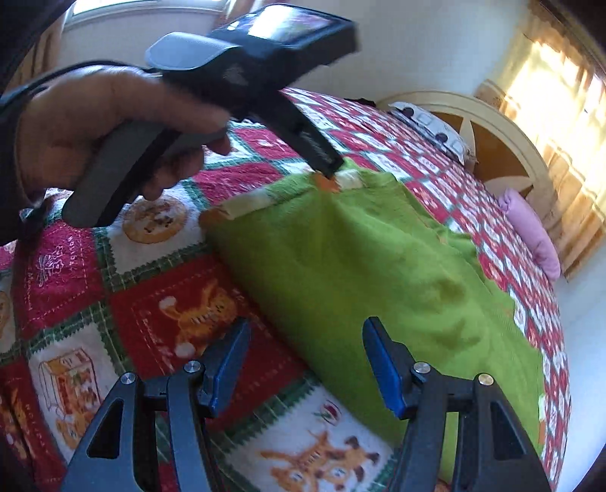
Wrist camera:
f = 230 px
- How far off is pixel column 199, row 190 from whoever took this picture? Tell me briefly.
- Maybe 17.2 centimeters.
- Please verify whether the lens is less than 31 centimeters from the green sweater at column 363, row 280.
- Yes
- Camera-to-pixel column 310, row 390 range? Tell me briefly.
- Close to 11.1 centimeters.
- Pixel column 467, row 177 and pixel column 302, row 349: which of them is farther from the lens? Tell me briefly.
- Pixel column 467, row 177 is further.
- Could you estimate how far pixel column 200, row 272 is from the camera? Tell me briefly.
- The camera is 12.8 centimeters from pixel column 200, row 272.
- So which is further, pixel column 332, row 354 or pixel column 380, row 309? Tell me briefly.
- My answer is pixel column 380, row 309.
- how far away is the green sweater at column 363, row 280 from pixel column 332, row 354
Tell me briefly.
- About 5.7 centimeters apart.
